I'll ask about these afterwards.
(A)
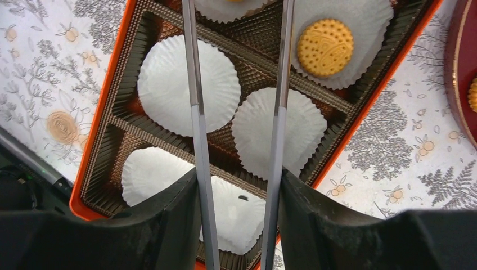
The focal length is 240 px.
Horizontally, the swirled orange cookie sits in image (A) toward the right.
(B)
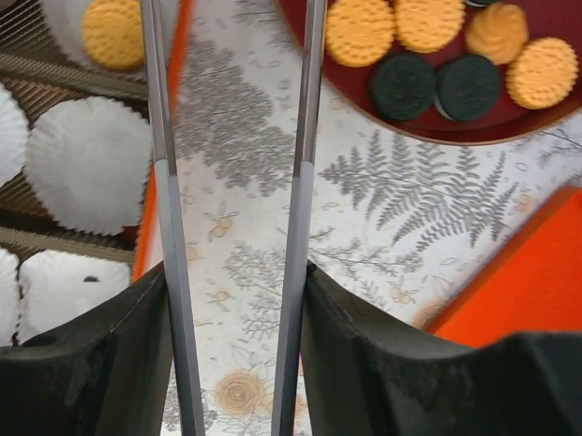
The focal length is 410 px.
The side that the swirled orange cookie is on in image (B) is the right.
